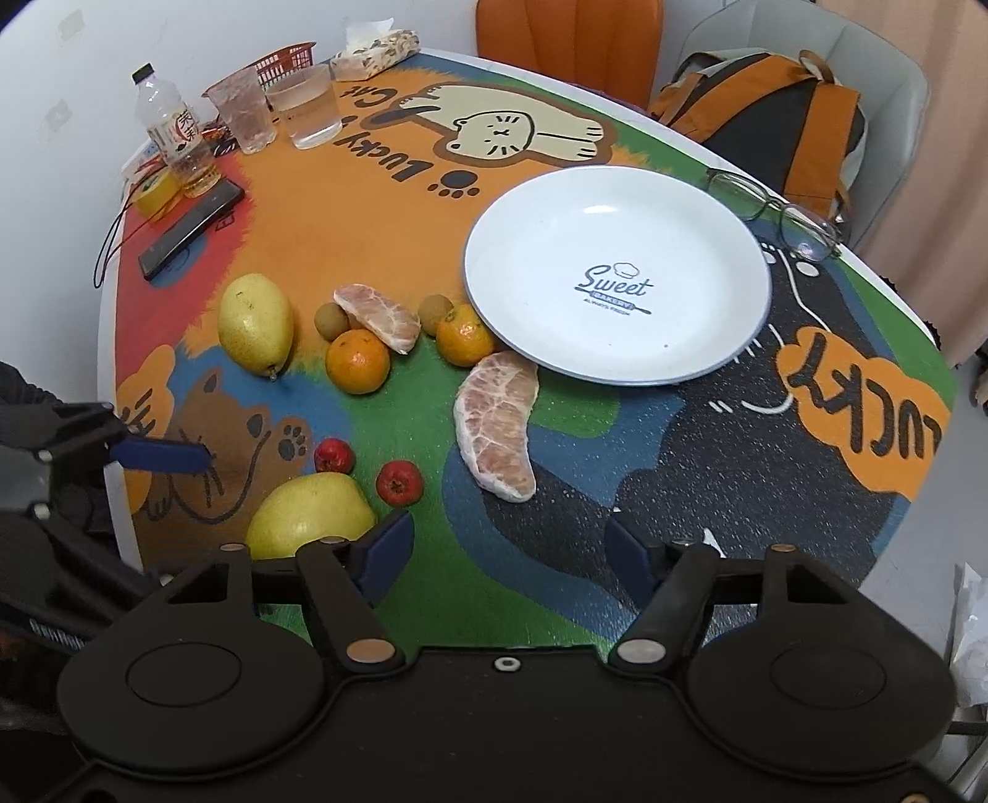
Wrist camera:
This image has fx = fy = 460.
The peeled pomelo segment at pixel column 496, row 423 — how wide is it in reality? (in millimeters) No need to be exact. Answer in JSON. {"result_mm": 42}
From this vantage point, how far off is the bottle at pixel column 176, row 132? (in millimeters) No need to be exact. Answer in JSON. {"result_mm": 406}
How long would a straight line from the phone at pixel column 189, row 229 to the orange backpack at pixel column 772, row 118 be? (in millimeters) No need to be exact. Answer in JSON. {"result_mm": 795}
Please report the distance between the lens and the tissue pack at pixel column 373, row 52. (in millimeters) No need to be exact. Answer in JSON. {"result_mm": 575}
